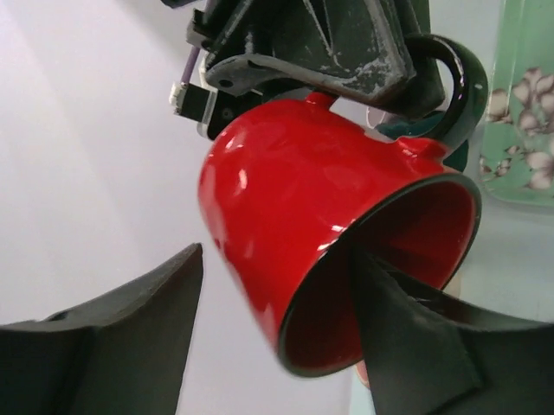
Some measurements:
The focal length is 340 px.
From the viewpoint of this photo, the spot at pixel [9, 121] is 55.5 cm away.
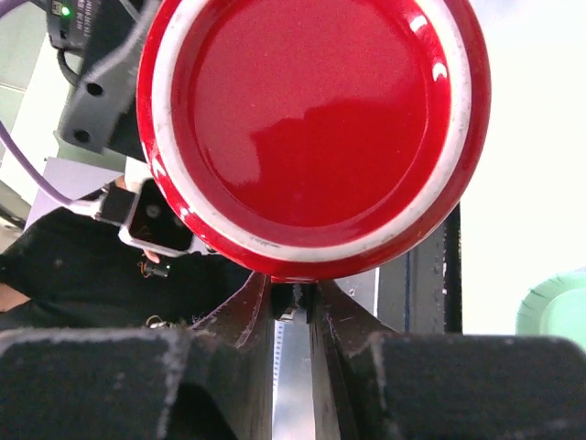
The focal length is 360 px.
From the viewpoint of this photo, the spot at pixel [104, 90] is 15.8 cm away.
